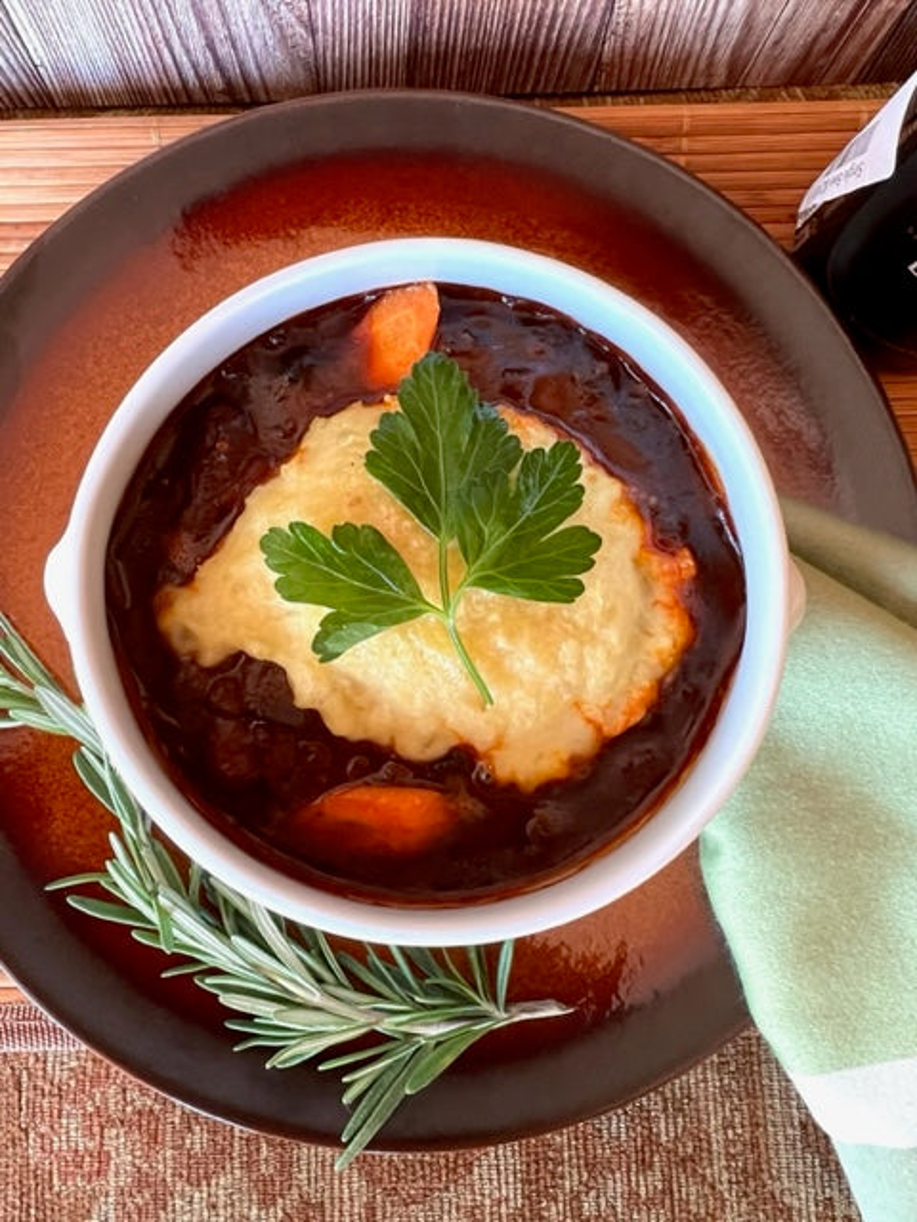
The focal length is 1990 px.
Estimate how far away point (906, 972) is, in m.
0.37
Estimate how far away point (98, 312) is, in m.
0.37
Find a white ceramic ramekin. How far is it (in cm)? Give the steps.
Position in the image: (591, 314)
Endpoints: (81, 497), (780, 663)
Size in the image = sqrt((780 - 81)^2 + (663 - 497)^2) = 718 px
True size: about 12.2 cm
Depth = focal length * true size / size in the image = 1990 * 12.2 / 718 = 33.8 cm
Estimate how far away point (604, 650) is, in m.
0.35
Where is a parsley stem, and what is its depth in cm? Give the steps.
Position in the image: (451, 621)
Endpoints: (440, 535), (486, 707)
Size in the image = sqrt((486 - 440)^2 + (707 - 535)^2) = 178 px
True size: about 3.1 cm
Depth = focal length * true size / size in the image = 1990 * 3.1 / 178 = 34.7 cm
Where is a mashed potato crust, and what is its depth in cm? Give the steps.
Position in the image: (417, 659)
Endpoints: (165, 587), (673, 663)
Size in the image = sqrt((673 - 165)^2 + (663 - 587)^2) = 514 px
True size: about 9.1 cm
Depth = focal length * true size / size in the image = 1990 * 9.1 / 514 = 35.2 cm
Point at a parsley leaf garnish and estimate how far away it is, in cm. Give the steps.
Position in the image: (453, 508)
Endpoints: (289, 600), (575, 447)
Size in the image = sqrt((575 - 289)^2 + (600 - 447)^2) = 324 px
True size: about 5.5 cm
Depth = focal length * true size / size in the image = 1990 * 5.5 / 324 = 33.8 cm
